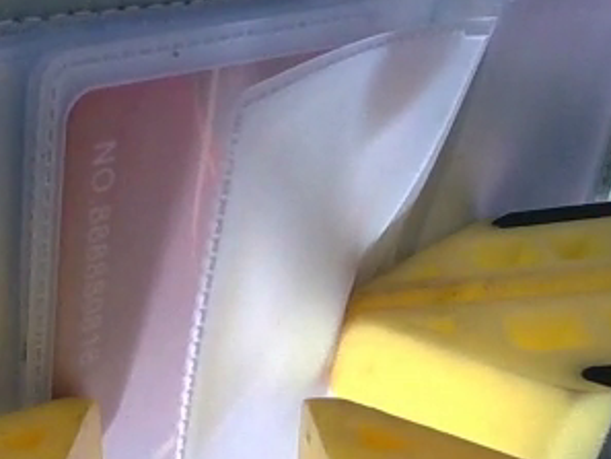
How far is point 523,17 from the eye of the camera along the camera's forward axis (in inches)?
5.17

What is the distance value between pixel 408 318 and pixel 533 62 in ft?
0.163

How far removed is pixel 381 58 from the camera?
0.108 metres

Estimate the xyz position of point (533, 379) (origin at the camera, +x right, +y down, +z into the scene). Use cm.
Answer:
(2.8, 1.8, 10.8)

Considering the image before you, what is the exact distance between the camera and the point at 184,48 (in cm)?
8.2

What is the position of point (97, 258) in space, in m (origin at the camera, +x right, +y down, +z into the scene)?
(-0.022, 0.003, 0.085)

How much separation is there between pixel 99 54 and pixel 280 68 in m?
0.026

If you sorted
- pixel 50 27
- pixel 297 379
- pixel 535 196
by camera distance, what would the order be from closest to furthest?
pixel 50 27 < pixel 297 379 < pixel 535 196

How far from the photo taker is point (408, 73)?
11.4cm

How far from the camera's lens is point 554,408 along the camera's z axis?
10.6 centimetres

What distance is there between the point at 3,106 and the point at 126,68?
0.042 ft

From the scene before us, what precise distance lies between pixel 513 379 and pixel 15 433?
2.46 inches

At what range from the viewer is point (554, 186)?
16.8 cm

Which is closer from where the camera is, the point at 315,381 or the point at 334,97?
the point at 334,97

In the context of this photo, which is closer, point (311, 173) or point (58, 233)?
point (58, 233)

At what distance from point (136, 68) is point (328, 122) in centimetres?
3.3

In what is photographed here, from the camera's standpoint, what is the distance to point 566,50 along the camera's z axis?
14.6 cm

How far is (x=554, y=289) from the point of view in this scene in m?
0.132

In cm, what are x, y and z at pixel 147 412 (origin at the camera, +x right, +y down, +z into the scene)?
(-2.0, 2.3, 10.4)

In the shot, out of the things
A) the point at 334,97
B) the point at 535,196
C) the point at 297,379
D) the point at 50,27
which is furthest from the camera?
the point at 535,196

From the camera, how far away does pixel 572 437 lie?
0.106 m
